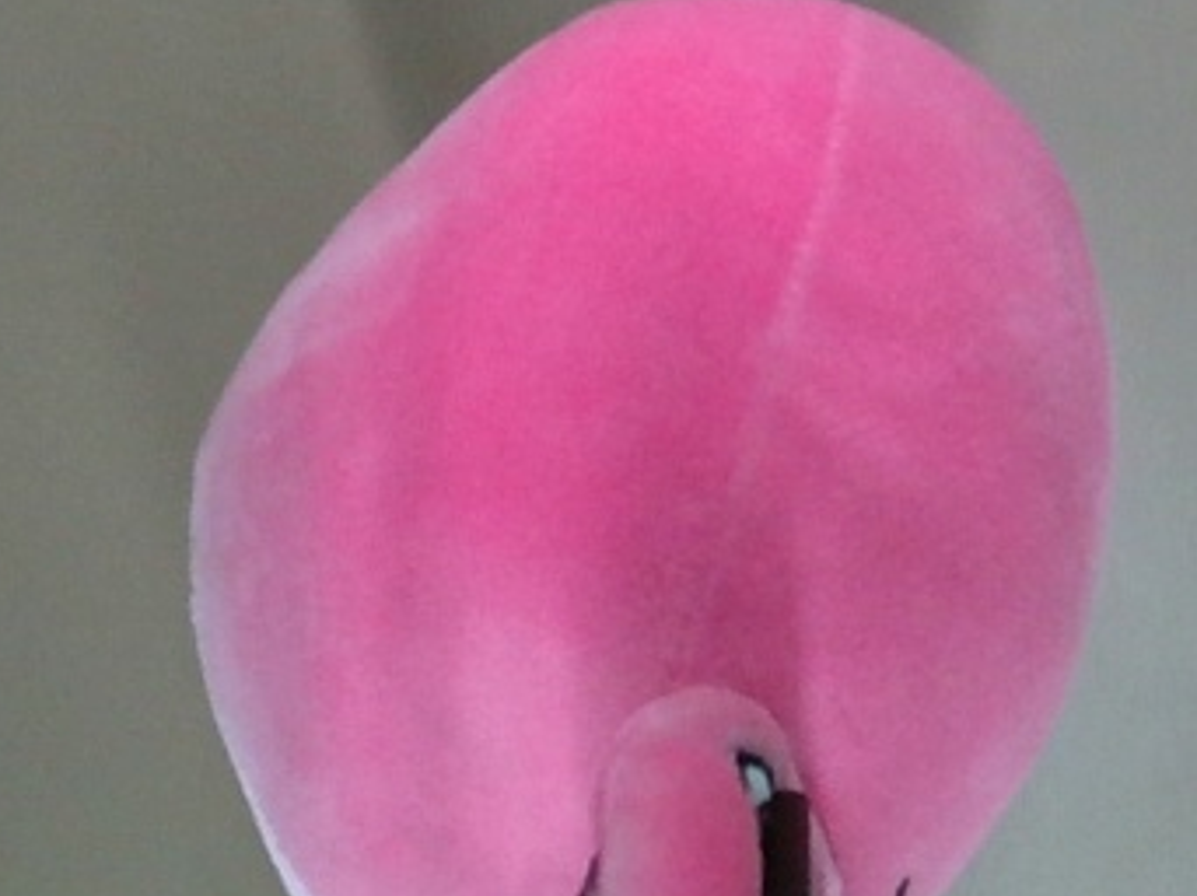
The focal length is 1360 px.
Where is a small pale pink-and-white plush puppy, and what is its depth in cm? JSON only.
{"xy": [663, 439], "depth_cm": 15.1}
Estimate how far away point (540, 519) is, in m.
0.148
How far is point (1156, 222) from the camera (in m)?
0.357
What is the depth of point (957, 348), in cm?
16.6
